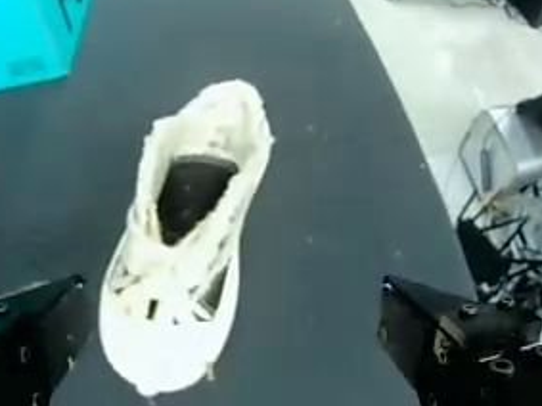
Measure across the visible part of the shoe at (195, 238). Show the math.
Physical span: about 7.6 cm
Opposite edges: (126, 224), (239, 248)
Span in the image = sqrt((239 - 126)^2 + (248 - 224)^2) = 116 px
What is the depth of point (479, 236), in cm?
95.2
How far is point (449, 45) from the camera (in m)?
1.602
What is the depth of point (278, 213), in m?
0.345
